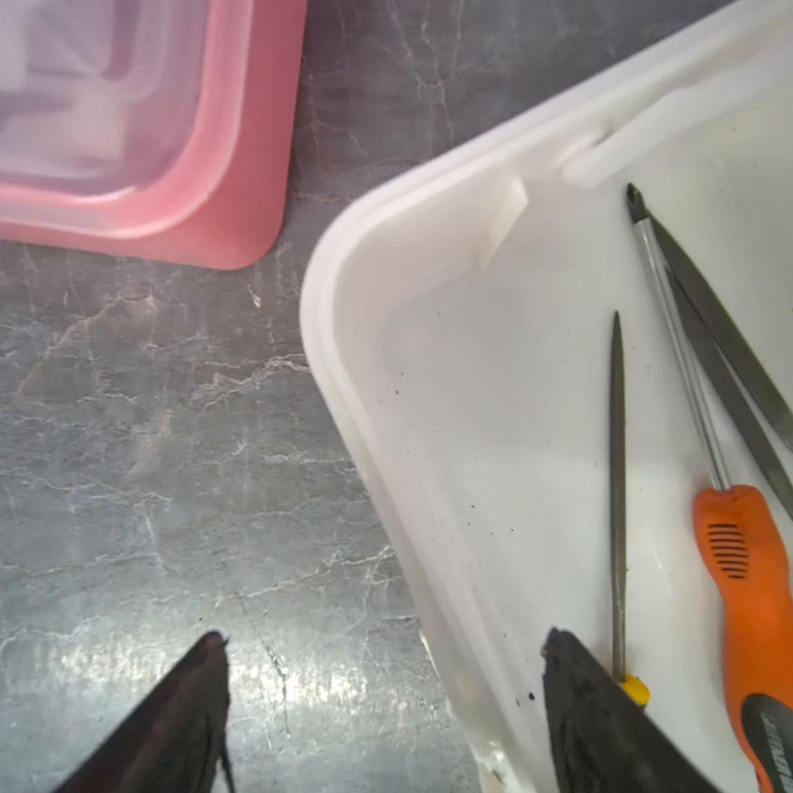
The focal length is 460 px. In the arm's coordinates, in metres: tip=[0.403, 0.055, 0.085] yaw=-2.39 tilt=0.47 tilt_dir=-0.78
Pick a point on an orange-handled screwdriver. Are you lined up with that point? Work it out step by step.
Orange-handled screwdriver: pixel (788, 707)
Where the gripper would land: (386, 555)
Offset right in the picture: about 0.120 m
Offset up in the picture: about -0.034 m
Picture right, in the arm's axes = (cos(yaw), sin(yaw)) = (cos(-2.39), sin(-2.39)) = (-0.731, -0.683)
Picture up, in the arm's axes = (-sin(yaw), cos(yaw)) = (0.683, -0.731)
Move = offset right * picture right + offset up * picture up = 0.120 * (-0.731, -0.683) + (-0.034) * (0.683, -0.731) = (-0.111, -0.057) m
Goal = tip + move = (0.403, 0.055) + (-0.111, -0.057) = (0.292, -0.002) m
Distance to move = sqrt((-0.111)^2 + (-0.057)^2) = 0.125 m
Lined up (within 0.02 m)? 0.125 >= 0.02, so no
